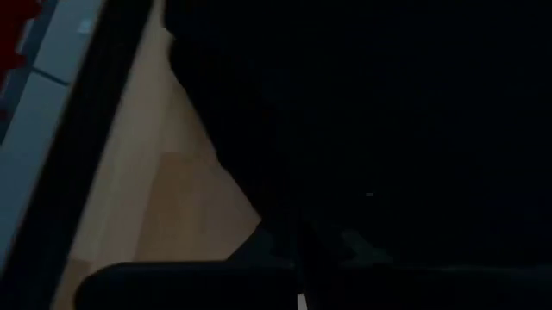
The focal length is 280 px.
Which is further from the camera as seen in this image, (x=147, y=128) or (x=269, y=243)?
(x=147, y=128)

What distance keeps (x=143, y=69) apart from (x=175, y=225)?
0.109 m

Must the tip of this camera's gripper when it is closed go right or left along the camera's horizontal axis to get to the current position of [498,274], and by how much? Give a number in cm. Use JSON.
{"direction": "right", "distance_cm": 1.9}

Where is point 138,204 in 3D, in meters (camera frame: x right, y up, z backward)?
(-0.089, -0.030, -0.176)

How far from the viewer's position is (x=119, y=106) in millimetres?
188

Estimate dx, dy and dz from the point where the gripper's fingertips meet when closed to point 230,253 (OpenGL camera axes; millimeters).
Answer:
(-39, -39, -59)

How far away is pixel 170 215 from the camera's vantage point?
0.571 ft

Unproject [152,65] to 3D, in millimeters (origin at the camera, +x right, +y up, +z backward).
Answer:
(-87, 64, -192)

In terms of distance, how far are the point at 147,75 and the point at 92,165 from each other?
0.070 m

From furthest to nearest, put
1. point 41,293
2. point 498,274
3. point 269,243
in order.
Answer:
point 41,293
point 269,243
point 498,274

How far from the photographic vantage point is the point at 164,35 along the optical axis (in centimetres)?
19.5

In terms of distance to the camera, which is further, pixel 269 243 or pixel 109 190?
pixel 109 190

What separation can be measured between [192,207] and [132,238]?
0.042 metres

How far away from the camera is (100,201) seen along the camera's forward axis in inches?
6.97

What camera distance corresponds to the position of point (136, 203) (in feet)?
0.577

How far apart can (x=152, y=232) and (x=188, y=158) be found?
0.169ft

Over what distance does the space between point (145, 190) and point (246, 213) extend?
0.218ft

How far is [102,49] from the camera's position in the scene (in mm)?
184

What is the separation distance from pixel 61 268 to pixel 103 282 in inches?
7.15

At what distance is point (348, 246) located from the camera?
0.212ft

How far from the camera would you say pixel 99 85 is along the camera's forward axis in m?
0.183

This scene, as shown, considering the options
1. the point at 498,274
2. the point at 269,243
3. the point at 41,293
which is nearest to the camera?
the point at 498,274

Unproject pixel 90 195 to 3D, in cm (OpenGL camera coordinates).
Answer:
(-12.1, -2.5, -17.8)

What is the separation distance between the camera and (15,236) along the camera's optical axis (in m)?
0.157

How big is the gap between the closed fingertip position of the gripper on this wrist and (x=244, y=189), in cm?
7.0

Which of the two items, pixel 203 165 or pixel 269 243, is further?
pixel 203 165

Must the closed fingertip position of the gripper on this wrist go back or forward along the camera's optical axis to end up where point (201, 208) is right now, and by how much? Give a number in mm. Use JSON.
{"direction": "forward", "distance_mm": 64}
